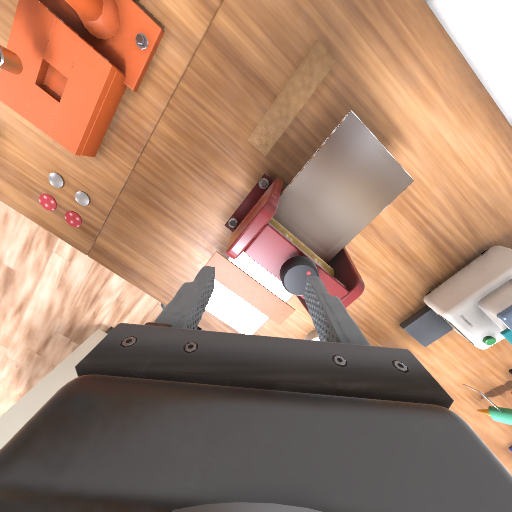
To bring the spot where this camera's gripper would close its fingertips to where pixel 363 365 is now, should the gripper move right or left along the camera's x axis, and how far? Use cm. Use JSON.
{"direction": "right", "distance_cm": 3.2}

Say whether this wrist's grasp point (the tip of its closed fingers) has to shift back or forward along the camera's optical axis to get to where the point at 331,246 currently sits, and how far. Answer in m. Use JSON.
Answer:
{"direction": "forward", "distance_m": 0.119}

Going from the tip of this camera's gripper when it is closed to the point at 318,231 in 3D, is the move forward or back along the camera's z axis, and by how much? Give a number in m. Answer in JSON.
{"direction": "forward", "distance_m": 0.112}

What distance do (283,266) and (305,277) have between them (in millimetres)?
25

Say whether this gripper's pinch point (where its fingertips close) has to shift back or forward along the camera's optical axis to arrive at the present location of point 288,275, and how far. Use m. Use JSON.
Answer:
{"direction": "forward", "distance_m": 0.031}

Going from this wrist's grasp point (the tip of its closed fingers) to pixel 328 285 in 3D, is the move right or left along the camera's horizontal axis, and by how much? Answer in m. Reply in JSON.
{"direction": "right", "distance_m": 0.076}

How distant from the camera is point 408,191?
13.59 inches

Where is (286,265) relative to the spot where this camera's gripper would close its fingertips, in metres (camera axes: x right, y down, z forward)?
(0.027, -0.012, 0.035)

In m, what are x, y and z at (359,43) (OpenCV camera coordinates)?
(0.147, -0.302, 0.278)

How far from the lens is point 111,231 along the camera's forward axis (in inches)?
15.31

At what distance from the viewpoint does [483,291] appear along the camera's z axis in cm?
33.6

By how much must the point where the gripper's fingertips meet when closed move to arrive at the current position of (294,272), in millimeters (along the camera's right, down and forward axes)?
(34, -5, 29)

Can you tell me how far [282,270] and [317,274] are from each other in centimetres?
3.4

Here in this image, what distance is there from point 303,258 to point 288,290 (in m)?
0.036

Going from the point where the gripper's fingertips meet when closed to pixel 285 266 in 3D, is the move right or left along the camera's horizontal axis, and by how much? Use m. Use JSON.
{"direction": "right", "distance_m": 0.026}

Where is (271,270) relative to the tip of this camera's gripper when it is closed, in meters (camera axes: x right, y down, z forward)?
(0.013, -0.006, 0.048)

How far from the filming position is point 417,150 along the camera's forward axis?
322mm

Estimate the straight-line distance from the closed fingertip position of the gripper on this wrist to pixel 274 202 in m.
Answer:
0.088

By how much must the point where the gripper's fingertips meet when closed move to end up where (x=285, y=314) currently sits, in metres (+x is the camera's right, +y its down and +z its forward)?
(0.045, 0.075, 0.161)

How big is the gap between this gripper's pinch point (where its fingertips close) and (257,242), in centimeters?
5.1
